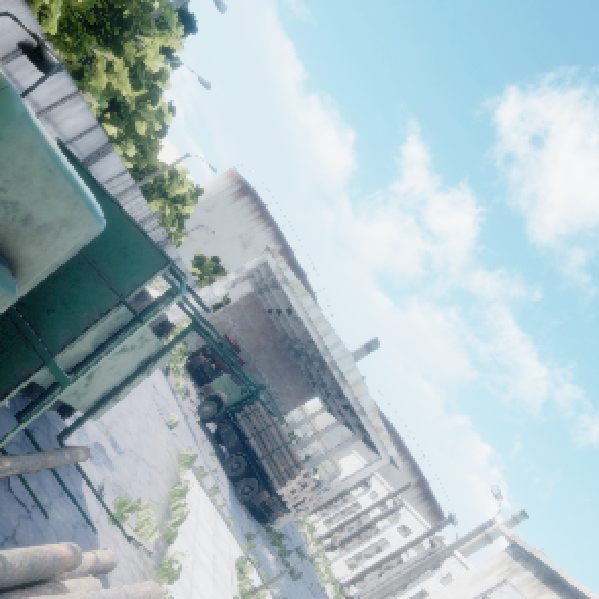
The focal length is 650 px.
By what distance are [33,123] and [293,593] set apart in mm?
29049

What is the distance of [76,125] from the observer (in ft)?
55.1

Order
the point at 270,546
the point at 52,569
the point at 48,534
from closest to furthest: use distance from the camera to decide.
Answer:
the point at 52,569, the point at 48,534, the point at 270,546

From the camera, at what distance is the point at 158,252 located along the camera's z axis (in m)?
7.06

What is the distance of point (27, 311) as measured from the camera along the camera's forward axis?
6966 mm

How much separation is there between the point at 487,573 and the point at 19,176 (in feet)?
60.6

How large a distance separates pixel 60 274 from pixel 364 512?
72855 mm

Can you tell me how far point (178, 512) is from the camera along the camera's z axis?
16596 mm

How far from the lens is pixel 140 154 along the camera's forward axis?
71.9m

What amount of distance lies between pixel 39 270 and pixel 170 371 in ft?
93.8

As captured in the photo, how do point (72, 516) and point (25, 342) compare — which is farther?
point (72, 516)

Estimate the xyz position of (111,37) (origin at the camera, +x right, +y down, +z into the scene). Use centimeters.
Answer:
(-524, -704, 1885)

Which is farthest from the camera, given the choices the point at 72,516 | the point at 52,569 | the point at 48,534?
the point at 72,516

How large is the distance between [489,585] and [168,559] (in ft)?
34.0

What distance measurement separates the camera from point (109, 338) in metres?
11.1

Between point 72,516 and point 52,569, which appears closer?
point 52,569

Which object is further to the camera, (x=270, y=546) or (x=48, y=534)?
(x=270, y=546)

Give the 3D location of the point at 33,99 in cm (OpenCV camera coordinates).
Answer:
(-555, -404, 1396)

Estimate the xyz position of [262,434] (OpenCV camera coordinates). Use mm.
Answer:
(-1937, 7035, 32667)

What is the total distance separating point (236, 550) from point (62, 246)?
18758mm

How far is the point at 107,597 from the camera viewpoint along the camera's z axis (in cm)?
729

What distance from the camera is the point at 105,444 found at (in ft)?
48.2

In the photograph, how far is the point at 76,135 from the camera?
17.4 meters
